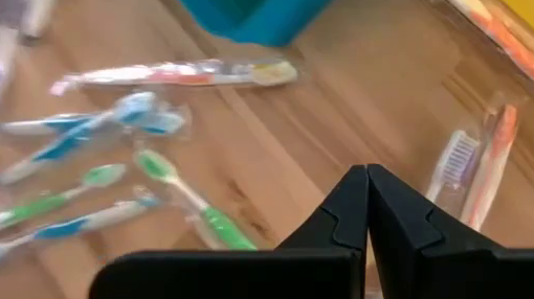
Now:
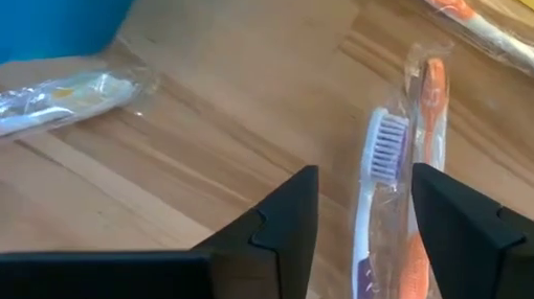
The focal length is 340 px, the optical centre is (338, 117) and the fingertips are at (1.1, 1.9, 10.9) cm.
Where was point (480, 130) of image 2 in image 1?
out of view
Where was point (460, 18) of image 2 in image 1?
out of view
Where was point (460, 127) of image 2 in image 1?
[519, 162]
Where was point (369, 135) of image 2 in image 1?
[447, 146]
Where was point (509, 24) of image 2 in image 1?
out of view
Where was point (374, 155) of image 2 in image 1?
[448, 161]
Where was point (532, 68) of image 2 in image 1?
out of view
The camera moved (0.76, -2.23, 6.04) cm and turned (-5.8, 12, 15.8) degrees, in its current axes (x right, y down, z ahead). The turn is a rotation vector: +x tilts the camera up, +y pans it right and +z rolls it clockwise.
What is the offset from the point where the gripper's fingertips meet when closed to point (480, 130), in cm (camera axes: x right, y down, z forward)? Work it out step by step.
Match in image 1: out of view, so can't triangulate
Depth ≈ 15.1 cm
Right of the camera = (x − centre x) × depth / focal length = (480 − 338) × 15.1 / 340 = 6.3 cm
Down from the camera = (y − centre y) × depth / focal length = (130 − 117) × 15.1 / 340 = 0.6 cm
From the fingertips = (right, down, depth) − fingertips = (6.3, 0.6, 15.1) − (1.1, 1.9, 10.9) = (5.2, -1.3, 4.2) cm
Between the fingers? no
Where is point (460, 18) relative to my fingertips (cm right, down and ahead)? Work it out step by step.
Match in image 1: out of view, so can't triangulate
Depth ≈ 14.4 cm
Right of the camera = (x − centre x) × depth / focal length = (460 − 338) × 14.4 / 340 = 5.2 cm
Down from the camera = (y − centre y) × depth / focal length = (18 − 117) × 14.4 / 340 = -4.2 cm
From the fingertips = (right, down, depth) − fingertips = (5.2, -4.2, 14.4) − (1.1, 1.9, 10.9) = (4.1, -6.1, 3.5) cm
Between the fingers? no
